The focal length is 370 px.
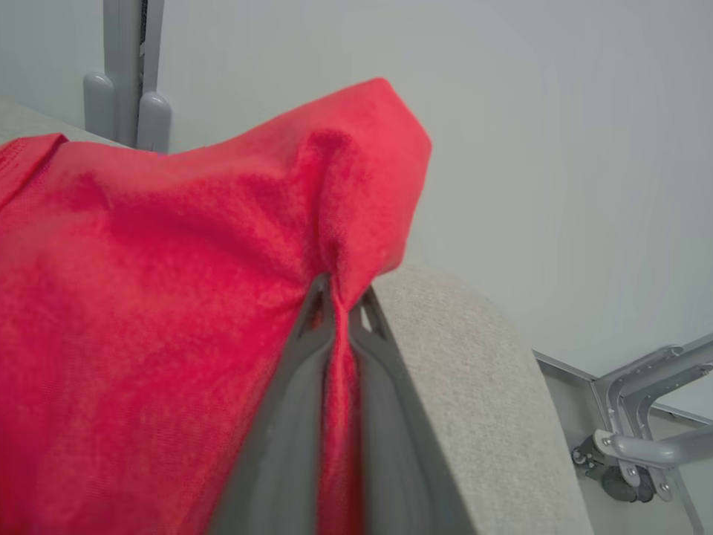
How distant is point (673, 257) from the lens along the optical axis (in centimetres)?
58.5

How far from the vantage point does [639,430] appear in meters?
0.735

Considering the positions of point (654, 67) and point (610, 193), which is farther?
point (610, 193)

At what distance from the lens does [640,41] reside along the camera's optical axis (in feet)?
1.219

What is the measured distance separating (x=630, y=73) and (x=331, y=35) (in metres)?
0.332

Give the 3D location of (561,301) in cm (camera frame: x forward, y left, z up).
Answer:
(67.8, -37.7, -6.2)

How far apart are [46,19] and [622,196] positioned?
2.455ft

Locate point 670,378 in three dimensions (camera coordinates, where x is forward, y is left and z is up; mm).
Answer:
(711, -615, -218)

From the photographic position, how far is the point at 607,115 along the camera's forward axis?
431mm

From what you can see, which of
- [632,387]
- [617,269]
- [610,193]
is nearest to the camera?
[610,193]

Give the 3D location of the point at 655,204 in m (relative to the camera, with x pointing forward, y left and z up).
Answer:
(0.515, -0.424, 0.089)

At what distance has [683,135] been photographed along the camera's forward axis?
0.441m

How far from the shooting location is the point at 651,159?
466mm

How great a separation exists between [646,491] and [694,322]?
335 mm

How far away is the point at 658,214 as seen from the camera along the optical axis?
1.732 ft

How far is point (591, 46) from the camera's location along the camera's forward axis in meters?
0.378

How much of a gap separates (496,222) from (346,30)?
33.6 centimetres

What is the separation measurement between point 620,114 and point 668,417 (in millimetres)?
776

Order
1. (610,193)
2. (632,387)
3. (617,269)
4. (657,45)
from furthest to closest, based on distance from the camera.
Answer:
(632,387) → (617,269) → (610,193) → (657,45)

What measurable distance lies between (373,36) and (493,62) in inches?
5.29

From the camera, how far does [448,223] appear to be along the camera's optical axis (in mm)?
560

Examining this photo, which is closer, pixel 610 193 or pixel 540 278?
pixel 610 193
